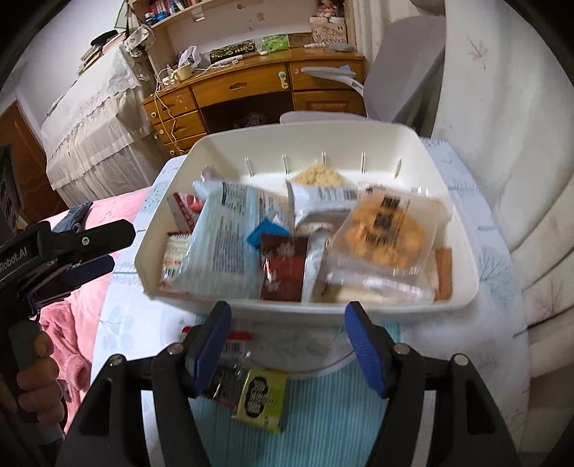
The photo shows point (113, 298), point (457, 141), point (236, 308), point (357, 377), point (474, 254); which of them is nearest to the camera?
point (236, 308)

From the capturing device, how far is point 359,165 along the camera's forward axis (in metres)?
0.309

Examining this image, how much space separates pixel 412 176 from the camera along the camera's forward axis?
0.839 ft

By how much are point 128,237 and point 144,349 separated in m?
0.196

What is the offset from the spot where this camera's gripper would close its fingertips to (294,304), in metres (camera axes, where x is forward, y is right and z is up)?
(0.016, 0.003, -0.002)

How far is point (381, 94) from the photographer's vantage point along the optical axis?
20.48 inches

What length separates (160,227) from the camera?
0.220 m

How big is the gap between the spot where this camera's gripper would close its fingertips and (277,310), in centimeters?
2.2

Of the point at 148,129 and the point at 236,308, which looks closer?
the point at 236,308

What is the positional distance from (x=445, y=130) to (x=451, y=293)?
1.315ft

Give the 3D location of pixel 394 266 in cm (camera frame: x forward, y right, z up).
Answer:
(15.7, 8.2, -1.5)

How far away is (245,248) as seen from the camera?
203 mm

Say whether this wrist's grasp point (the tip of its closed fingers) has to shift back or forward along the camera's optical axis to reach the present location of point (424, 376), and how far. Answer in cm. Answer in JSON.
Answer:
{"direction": "back", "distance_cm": 7.3}

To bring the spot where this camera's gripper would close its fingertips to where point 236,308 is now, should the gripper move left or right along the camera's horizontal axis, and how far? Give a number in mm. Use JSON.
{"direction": "left", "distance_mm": 41}

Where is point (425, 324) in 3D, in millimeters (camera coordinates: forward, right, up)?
(195, 150, -84)

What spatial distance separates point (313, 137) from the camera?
0.916ft

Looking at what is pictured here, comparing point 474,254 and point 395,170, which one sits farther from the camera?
point 395,170

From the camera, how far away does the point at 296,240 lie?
0.597 feet

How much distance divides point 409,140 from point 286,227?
20.8 centimetres

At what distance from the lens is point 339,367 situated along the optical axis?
7.49 inches

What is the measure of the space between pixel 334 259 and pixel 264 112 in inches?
60.94

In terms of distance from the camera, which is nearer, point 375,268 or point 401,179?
point 375,268

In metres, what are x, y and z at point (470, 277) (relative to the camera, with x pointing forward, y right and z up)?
(0.132, 0.148, -0.025)

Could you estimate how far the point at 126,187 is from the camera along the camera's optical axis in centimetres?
123.4

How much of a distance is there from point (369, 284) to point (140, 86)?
1.530 metres

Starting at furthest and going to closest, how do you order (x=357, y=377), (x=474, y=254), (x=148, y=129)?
(x=148, y=129) → (x=474, y=254) → (x=357, y=377)

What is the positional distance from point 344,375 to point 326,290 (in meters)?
0.091
